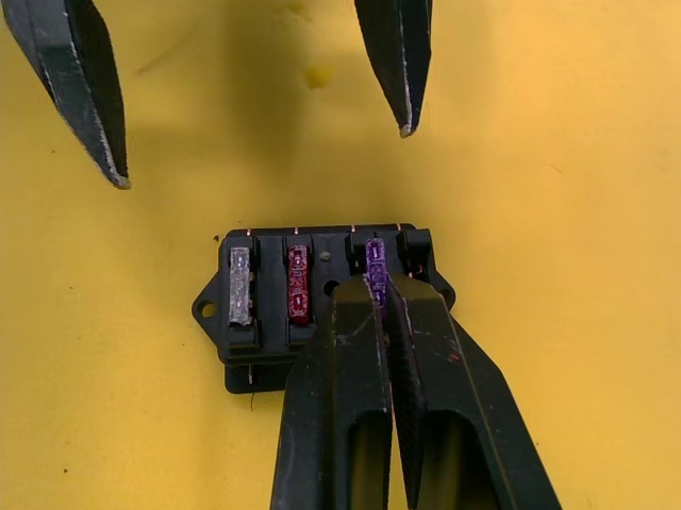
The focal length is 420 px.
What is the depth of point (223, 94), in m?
0.154
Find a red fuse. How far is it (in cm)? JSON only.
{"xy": [298, 284], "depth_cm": 12.0}
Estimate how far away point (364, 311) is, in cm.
7.5
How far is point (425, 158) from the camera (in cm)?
15.3
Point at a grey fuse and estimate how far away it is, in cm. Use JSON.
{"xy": [239, 286], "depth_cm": 11.7}
